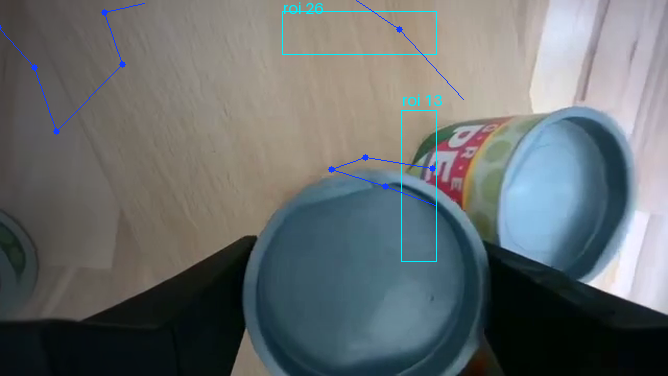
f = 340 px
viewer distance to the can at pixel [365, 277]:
4 inches.
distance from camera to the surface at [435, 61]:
6 inches.
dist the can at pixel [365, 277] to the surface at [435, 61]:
4 inches.
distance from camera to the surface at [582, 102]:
10 inches.
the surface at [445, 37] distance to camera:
6 inches.
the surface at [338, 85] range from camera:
6 inches.
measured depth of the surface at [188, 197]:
5 inches.
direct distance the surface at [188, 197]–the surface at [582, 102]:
11 inches.
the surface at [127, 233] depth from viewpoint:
6 inches.
